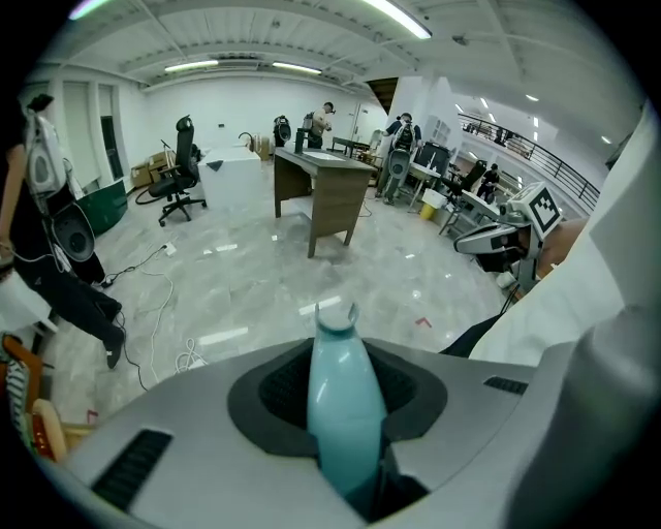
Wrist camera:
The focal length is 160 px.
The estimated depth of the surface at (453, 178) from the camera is 2.26 m.
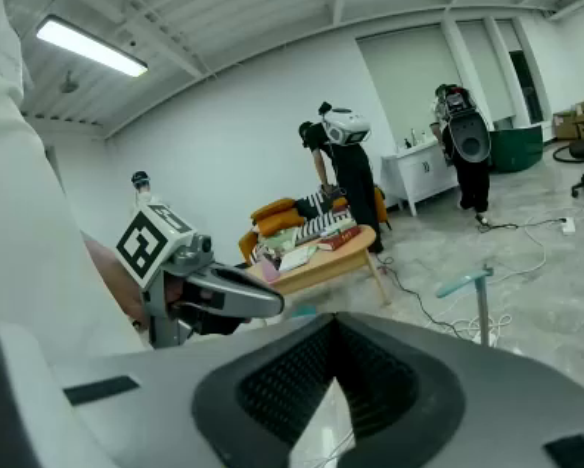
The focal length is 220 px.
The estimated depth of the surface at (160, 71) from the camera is 2.33 m.
